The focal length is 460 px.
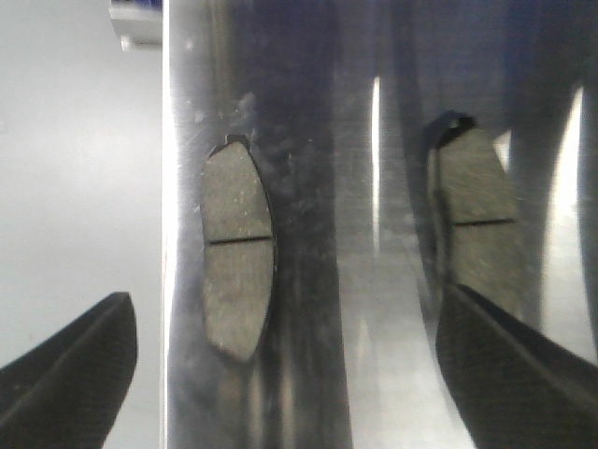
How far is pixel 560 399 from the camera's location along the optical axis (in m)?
0.070

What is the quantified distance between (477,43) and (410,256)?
124mm

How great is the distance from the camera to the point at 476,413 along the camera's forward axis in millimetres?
97

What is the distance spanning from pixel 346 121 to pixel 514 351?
174 millimetres

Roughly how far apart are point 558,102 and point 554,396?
222 millimetres

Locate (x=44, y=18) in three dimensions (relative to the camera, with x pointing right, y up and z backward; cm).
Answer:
(-57.5, 43.8, -109.2)

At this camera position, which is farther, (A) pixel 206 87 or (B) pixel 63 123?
(B) pixel 63 123

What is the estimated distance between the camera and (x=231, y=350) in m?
0.219

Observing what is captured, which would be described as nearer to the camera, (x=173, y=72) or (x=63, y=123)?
(x=173, y=72)

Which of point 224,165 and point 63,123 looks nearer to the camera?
point 224,165

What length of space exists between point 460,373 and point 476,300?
0.66 inches

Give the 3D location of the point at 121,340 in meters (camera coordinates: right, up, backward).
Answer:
(-0.038, -0.031, -0.106)

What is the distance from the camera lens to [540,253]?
0.768 ft

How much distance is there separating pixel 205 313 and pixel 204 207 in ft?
0.170

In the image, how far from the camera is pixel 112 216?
102.3 centimetres

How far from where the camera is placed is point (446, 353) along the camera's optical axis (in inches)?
4.38

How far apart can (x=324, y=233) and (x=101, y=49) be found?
1.039m

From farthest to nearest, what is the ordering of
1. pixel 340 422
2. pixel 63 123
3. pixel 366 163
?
pixel 63 123
pixel 366 163
pixel 340 422

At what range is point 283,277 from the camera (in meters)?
0.227

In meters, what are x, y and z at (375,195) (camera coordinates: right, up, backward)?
(0.044, 0.005, -0.236)

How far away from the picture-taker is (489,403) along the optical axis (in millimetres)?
91

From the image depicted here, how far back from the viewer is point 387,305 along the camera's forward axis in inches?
8.90

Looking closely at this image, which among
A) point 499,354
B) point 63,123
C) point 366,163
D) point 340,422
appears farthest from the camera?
point 63,123
